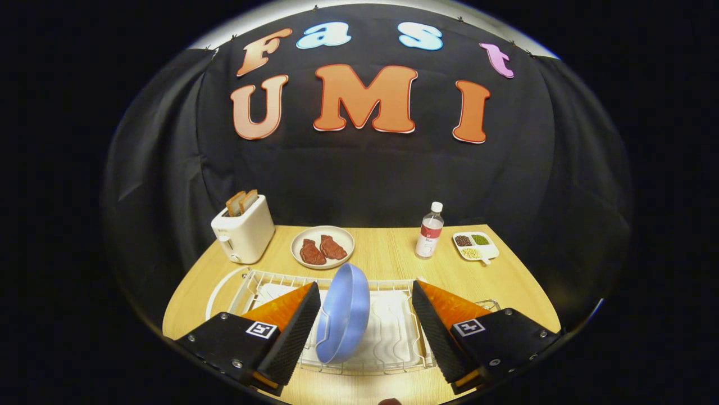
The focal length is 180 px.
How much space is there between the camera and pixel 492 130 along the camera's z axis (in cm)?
53.2

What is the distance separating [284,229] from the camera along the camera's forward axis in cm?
62.8

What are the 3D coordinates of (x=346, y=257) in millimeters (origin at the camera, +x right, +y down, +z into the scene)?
(-49, 147, 483)

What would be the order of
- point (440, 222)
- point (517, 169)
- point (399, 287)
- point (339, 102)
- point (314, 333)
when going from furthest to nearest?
point (517, 169)
point (339, 102)
point (440, 222)
point (399, 287)
point (314, 333)

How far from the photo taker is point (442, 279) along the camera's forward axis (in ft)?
1.406

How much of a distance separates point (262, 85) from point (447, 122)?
2.363 feet

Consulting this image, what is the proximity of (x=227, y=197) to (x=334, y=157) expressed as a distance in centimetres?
56.0

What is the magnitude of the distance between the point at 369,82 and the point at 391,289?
2.340ft

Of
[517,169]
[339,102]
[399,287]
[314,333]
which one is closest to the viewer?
[314,333]

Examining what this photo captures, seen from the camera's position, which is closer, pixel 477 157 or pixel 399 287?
pixel 399 287

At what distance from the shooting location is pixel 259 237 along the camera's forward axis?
0.471 meters

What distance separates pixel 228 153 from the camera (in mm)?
604

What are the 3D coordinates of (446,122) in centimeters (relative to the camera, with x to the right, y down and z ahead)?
(29.0, -35.7, 54.0)

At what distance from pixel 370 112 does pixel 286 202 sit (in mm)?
516

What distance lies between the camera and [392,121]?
55.2 cm

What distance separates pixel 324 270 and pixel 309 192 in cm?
36.9

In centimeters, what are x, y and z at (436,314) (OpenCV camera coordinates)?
(4.3, 7.2, 8.8)

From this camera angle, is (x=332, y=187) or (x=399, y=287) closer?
(x=399, y=287)

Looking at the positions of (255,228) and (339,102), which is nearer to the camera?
(255,228)

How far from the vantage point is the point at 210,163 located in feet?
1.888

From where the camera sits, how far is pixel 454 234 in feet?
1.992

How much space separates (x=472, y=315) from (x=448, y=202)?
686 millimetres

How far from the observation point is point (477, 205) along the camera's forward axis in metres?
0.696
